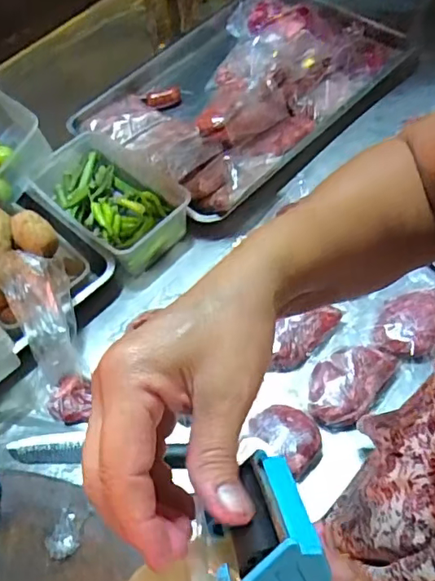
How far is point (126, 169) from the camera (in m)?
0.839
